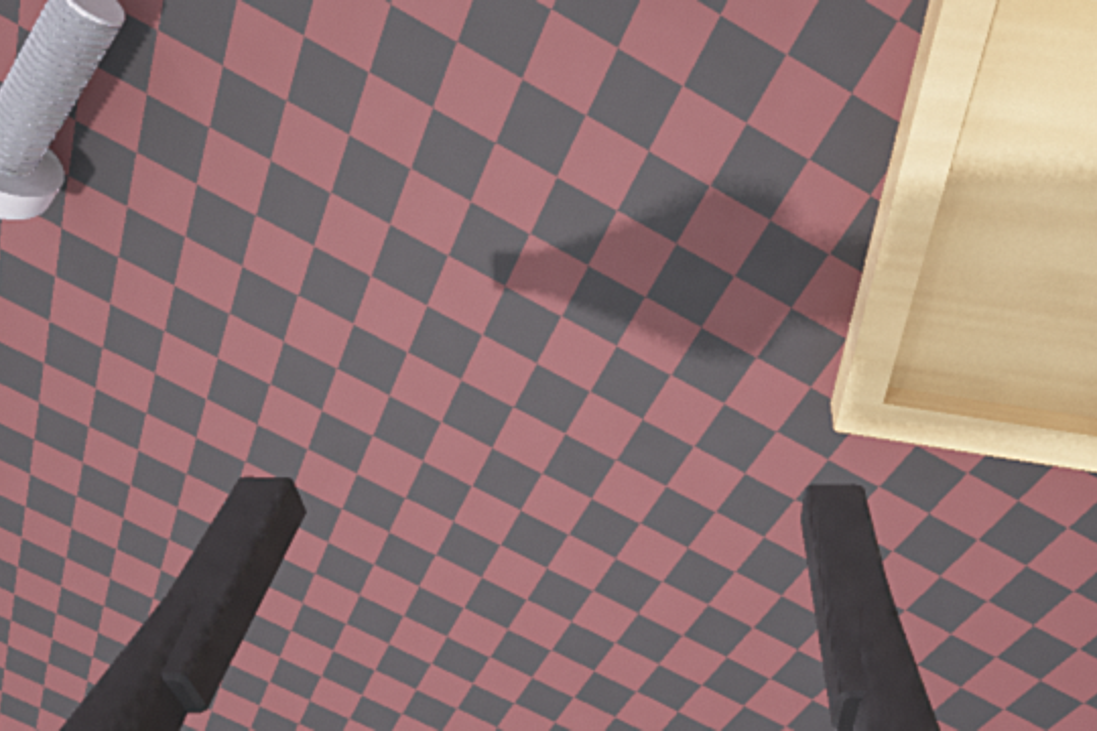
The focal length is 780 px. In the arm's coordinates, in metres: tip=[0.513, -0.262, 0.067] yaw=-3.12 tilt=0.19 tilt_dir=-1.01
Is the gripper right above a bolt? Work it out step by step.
Bolt: at (45, 100)
Spot straight below the gripper: (618, 324)
Error right in the picture ≈ -0.096 m
Error up in the picture ≈ 0.044 m
Picture right, in the arm's axes = (cos(yaw), sin(yaw)) = (cos(-3.12), sin(-3.12)) = (-1.000, -0.022)
Picture up, in the arm's axes = (-sin(yaw), cos(yaw)) = (0.022, -1.000)
Move = error right × picture right + error up × picture up = -0.096 × (-1.000, -0.022) + 0.044 × (0.022, -1.000) = (0.097, -0.042) m
Target = tip + move = (0.513, -0.262) + (0.097, -0.042) = (0.610, -0.304) m
Length of the move = √(0.097² + (-0.042)²) = 0.106 m
Lined up (within 0.02 m)? 0.106 ≥ 0.02, so no
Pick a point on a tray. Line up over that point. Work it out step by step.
Tray: at (1089, 242)
Spot straight below the gripper: (618, 324)
Error right in the picture ≈ 0.080 m
Error up in the picture ≈ 0.021 m
Picture right, in the arm's axes = (cos(yaw), sin(yaw)) = (cos(-3.12), sin(-3.12)) = (-1.000, -0.022)
Picture up, in the arm's axes = (-sin(yaw), cos(yaw)) = (0.022, -1.000)
Move = error right × picture right + error up × picture up = 0.080 × (-1.000, -0.022) + 0.021 × (0.022, -1.000) = (-0.080, -0.023) m
Target = tip + move = (0.513, -0.262) + (-0.080, -0.023) = (0.433, -0.285) m
Length of the move = √((-0.080)² + (-0.023)²) = 0.083 m
Lined up to begin with (within 0.02 m)? 0.083 ≥ 0.02, so no
